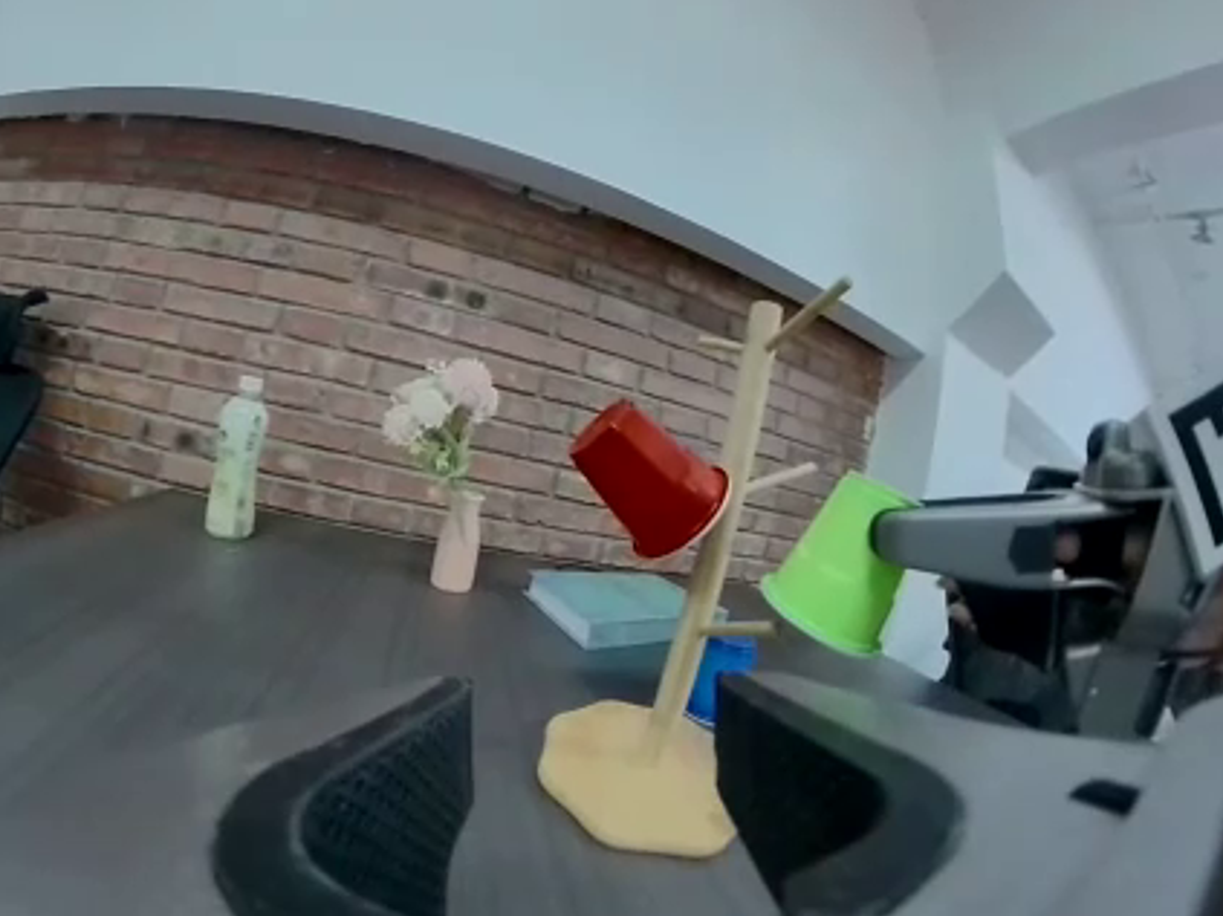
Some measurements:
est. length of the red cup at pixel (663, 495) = 0.085 m
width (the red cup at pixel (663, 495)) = 0.053 m
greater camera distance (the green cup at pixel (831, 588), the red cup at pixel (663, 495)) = The red cup
